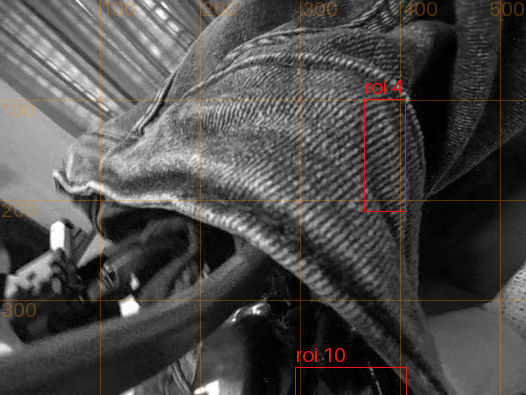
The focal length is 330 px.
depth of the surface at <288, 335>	6.2 centimeters
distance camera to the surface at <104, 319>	18.6 centimeters
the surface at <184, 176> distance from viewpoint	6.5 centimeters
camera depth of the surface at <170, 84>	12.5 centimeters
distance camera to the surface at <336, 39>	6.6 centimeters
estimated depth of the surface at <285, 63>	6.7 centimeters
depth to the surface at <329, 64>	6.4 centimeters
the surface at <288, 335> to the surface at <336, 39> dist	5.8 centimeters
